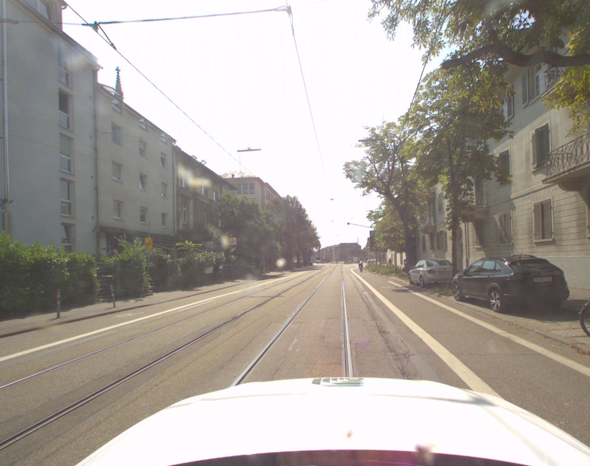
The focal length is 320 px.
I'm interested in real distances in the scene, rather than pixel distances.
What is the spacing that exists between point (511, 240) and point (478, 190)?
5.50 m

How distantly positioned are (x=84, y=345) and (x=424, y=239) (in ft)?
105

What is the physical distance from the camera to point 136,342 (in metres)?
6.55

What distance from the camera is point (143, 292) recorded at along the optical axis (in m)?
17.6

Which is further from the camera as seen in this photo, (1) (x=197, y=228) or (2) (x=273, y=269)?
(2) (x=273, y=269)

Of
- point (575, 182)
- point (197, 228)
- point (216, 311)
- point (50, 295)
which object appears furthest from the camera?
point (197, 228)

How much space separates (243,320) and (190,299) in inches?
310

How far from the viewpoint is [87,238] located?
22909 mm

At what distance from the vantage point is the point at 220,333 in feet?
22.8

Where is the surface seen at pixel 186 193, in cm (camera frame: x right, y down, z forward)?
(-1174, -417, 3734)

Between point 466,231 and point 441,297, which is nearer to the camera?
point 441,297

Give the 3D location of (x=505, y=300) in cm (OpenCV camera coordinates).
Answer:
(550, 171, 755)

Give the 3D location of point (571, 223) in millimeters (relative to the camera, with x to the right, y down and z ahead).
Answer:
(11071, -396, 11472)

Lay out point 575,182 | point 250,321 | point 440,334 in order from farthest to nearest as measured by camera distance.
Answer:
point 575,182 > point 250,321 > point 440,334

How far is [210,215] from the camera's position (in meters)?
42.7

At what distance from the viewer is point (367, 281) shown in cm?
2233

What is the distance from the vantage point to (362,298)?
12.2 meters

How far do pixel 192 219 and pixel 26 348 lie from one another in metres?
32.3

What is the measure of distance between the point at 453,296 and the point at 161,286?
59.7 feet

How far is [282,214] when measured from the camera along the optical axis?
67.5 m

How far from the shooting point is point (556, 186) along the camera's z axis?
40.8 ft

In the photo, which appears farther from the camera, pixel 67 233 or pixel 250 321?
pixel 67 233

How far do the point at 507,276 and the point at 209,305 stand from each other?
994 cm
